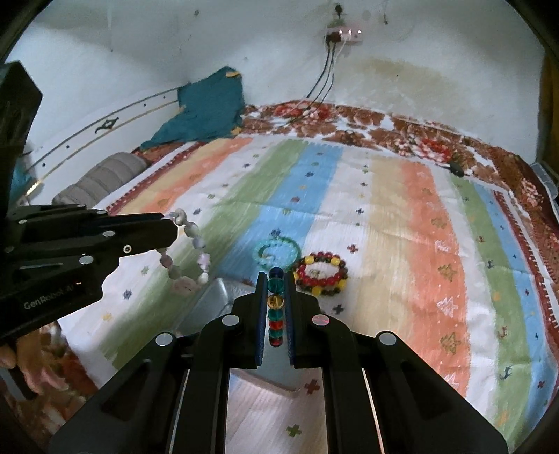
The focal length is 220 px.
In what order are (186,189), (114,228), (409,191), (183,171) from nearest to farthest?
(114,228) → (409,191) → (186,189) → (183,171)

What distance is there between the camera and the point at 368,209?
1.409 ft

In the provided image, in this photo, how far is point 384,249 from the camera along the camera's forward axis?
0.34 meters

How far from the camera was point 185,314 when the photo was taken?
273mm

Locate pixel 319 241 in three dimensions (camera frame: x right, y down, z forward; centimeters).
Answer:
(7.0, 2.4, 37.1)

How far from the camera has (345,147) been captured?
0.68 meters

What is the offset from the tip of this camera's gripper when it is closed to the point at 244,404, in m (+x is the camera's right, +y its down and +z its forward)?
(-0.040, 0.162, 0.050)

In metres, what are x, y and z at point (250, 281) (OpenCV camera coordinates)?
(-0.044, 0.082, 0.324)

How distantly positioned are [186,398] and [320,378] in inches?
8.62

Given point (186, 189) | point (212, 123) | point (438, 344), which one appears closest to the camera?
point (438, 344)

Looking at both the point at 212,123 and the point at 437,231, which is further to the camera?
the point at 212,123

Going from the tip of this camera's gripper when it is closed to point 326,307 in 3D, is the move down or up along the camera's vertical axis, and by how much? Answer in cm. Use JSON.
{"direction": "down", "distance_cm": 7.4}

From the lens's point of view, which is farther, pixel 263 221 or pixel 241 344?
pixel 263 221

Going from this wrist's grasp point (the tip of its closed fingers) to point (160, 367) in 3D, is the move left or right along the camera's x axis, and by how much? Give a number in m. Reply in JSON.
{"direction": "left", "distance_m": 0.038}

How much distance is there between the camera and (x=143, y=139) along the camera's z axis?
90.7 cm

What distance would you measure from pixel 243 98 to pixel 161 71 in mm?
553

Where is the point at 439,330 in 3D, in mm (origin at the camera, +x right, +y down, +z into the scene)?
(236, 151, 223)

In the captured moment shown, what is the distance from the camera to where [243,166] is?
1.991 feet

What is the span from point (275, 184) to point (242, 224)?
0.16m

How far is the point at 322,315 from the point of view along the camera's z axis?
3.15 inches

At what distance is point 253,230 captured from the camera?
0.41 meters

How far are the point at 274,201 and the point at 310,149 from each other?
0.30 meters

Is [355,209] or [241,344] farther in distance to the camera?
[355,209]

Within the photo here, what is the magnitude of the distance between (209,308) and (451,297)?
37.5 centimetres

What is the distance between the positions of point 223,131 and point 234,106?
0.22 metres

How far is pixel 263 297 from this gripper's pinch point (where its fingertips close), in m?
0.04

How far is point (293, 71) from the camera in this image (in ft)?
2.78
